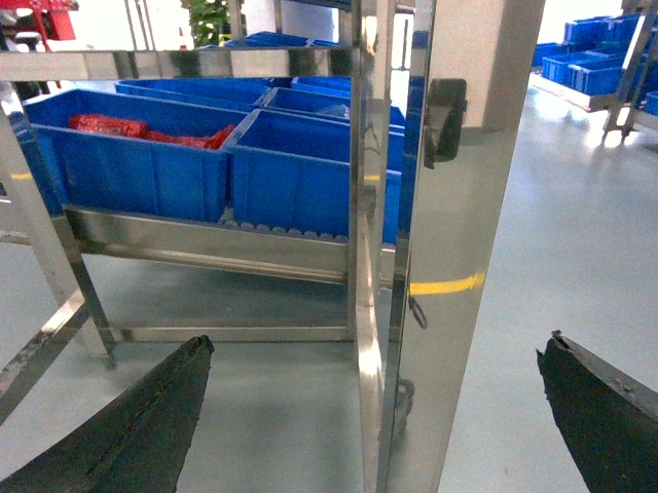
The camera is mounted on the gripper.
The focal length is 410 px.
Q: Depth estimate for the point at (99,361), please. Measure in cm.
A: Close to 96.2 cm.
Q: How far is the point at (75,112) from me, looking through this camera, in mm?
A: About 1056 mm.
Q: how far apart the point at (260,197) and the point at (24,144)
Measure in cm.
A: Somewhere around 41.6 cm.
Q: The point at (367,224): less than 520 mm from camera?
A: no
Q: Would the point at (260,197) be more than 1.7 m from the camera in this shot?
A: no
